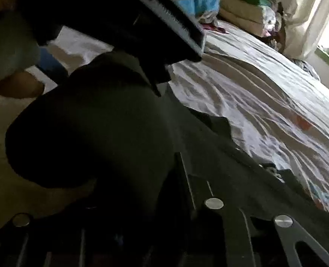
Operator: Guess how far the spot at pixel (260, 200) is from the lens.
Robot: About 21.7 centimeters.
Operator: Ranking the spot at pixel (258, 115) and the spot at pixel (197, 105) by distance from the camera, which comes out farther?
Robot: The spot at pixel (258, 115).
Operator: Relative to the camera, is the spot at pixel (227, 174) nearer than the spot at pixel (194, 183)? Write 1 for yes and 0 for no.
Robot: 0
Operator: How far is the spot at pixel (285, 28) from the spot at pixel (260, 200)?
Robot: About 238.7 centimeters.
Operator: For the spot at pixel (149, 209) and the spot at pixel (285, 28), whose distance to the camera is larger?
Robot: The spot at pixel (285, 28).
